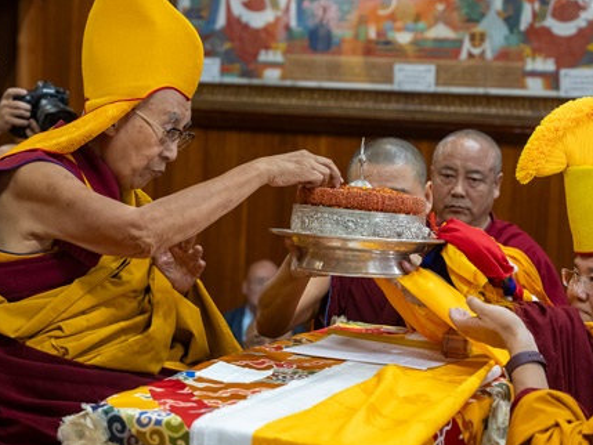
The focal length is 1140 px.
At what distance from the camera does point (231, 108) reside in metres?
6.53

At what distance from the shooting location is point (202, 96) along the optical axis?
6.67 metres

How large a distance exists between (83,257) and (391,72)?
390cm

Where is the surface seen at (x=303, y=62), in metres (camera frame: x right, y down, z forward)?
(0.04, -0.90, 6.44)

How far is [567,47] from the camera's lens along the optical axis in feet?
19.2

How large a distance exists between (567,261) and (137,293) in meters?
3.62

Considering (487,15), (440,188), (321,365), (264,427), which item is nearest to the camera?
(264,427)

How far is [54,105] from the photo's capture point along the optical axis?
383cm

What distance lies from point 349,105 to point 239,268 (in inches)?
45.1

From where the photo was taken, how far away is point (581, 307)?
2.84 meters

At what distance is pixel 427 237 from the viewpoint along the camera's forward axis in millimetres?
2469

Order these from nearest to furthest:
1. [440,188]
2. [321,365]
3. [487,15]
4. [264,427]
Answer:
[264,427] < [321,365] < [440,188] < [487,15]

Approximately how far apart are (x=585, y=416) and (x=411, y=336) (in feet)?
1.84

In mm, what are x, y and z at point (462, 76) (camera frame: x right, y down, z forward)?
(886, -779, 6060)

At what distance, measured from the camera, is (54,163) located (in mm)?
2483

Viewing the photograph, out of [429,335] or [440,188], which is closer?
[429,335]

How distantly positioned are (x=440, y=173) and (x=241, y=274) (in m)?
2.89

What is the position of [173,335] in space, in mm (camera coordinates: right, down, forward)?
(-299, 274, 2789)

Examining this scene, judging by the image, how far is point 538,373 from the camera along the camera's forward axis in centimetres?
221

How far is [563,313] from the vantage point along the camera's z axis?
98.1 inches

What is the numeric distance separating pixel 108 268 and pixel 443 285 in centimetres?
76

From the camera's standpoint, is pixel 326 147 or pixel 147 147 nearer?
pixel 147 147

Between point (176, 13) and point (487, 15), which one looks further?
point (487, 15)
